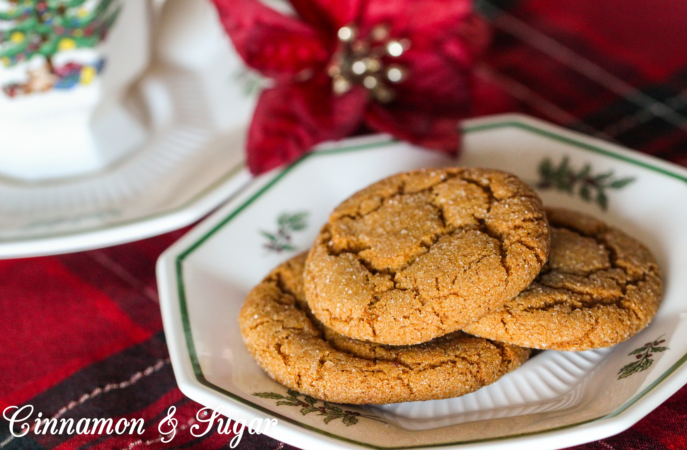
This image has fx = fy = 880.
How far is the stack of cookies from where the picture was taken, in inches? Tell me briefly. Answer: In this image, the depth of the stack of cookies is roughly 8.6 inches.
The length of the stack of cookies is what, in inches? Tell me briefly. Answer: The longest visible dimension of the stack of cookies is 4.2 inches.
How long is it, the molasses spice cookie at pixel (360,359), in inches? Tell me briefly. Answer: The physical length of the molasses spice cookie at pixel (360,359) comes to roughly 2.8 inches.
